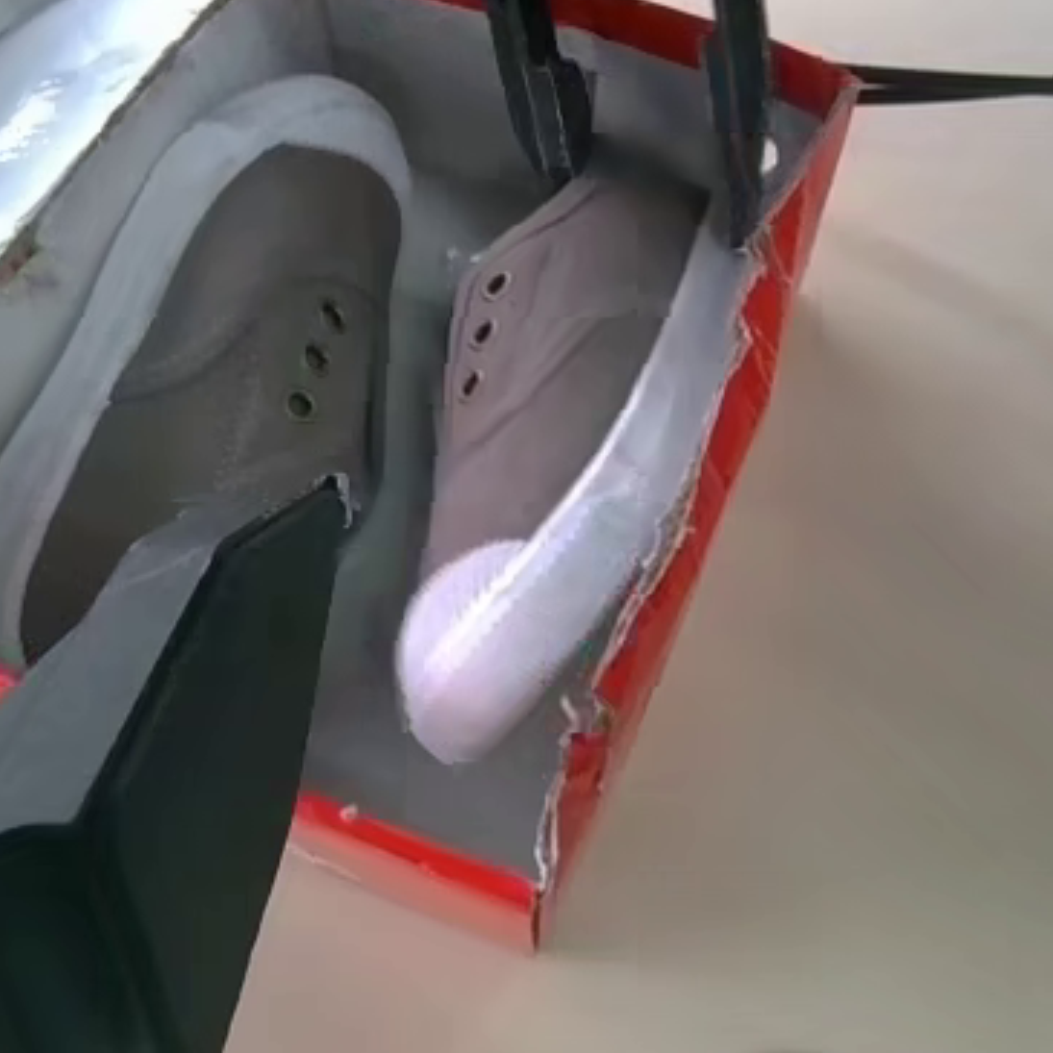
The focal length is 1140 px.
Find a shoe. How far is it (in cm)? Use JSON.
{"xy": [223, 356], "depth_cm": 24.2}
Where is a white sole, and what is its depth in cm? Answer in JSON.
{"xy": [301, 111], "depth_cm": 27.1}
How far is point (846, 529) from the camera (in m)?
0.302
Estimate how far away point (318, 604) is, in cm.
9.5
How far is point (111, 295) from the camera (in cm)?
24.1
